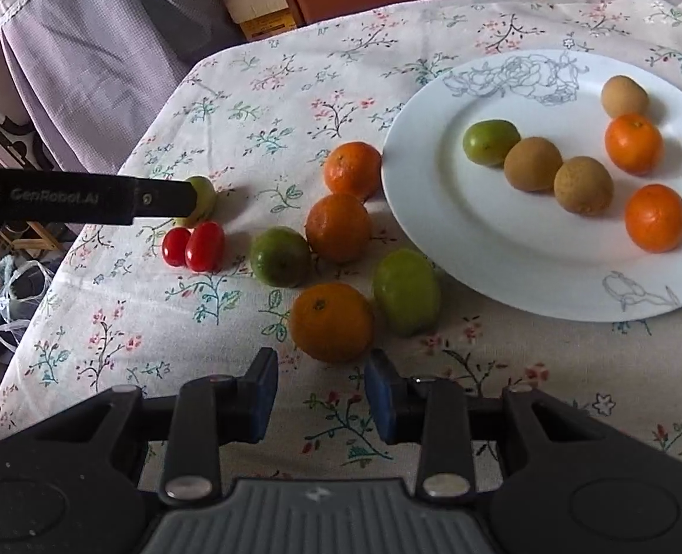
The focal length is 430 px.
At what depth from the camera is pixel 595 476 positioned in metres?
0.056

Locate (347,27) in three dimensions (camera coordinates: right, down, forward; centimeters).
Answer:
(0.9, -23.2, 36.2)

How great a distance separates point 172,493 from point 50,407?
0.724ft

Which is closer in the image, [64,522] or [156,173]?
[64,522]

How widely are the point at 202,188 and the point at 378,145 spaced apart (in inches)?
4.41

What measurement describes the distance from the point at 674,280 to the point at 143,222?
0.319 meters

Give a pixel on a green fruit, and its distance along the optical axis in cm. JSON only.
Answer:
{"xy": [491, 140], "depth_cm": 20.4}

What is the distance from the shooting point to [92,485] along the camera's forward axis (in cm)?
5.2

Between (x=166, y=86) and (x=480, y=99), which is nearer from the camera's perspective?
(x=480, y=99)

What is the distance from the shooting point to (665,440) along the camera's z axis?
0.121 meters

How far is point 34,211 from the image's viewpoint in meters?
0.128

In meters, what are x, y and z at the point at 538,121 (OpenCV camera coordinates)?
(0.117, -0.089, 0.226)

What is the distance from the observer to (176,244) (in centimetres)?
24.2

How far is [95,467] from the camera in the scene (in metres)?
0.056

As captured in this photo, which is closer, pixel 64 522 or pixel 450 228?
pixel 64 522

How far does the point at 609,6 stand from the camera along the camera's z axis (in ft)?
0.907

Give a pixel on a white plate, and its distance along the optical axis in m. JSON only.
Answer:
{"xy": [441, 226], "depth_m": 0.194}

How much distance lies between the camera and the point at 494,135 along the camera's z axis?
0.666ft

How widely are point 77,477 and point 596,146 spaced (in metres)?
0.255
